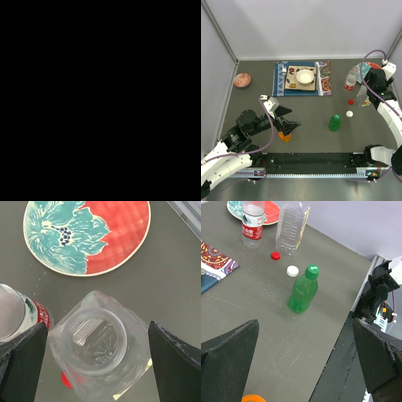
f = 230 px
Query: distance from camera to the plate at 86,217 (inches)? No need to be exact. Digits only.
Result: 16
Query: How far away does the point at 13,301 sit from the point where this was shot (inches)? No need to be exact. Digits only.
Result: 9
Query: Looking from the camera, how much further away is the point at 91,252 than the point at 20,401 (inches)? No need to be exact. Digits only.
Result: 11
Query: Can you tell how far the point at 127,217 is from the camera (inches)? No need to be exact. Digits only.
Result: 15
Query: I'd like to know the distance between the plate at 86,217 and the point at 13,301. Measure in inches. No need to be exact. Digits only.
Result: 9
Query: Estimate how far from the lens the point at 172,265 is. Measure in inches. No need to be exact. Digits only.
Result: 14
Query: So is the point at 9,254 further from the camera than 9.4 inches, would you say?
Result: Yep
